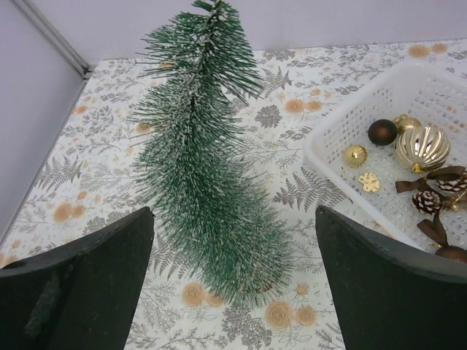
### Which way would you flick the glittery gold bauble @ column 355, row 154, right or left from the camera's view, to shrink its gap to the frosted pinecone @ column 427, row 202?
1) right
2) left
1

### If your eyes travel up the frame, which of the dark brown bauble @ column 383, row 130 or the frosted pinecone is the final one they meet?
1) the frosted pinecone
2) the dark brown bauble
2

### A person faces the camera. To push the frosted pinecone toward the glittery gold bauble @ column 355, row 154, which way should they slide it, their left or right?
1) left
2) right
2

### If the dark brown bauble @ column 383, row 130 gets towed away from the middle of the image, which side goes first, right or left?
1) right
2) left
1

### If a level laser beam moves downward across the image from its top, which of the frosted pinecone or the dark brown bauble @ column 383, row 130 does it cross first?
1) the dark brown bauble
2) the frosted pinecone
1

